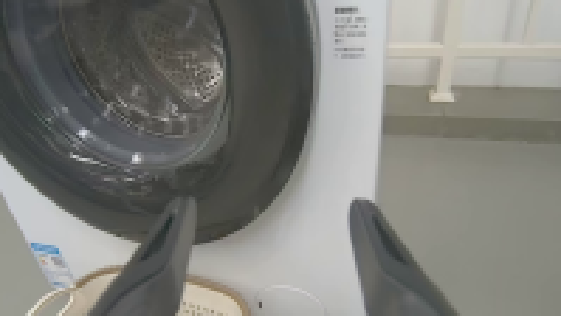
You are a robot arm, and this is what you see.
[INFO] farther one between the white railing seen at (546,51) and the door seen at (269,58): The white railing
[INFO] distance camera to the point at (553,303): 64 cm
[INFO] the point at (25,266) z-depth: 78 cm
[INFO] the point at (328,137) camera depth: 41 cm
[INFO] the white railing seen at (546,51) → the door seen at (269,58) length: 101 cm
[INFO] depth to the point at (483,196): 90 cm
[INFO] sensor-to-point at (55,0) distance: 44 cm
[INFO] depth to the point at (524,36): 105 cm
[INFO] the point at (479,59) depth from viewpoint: 109 cm
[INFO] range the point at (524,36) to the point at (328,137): 93 cm
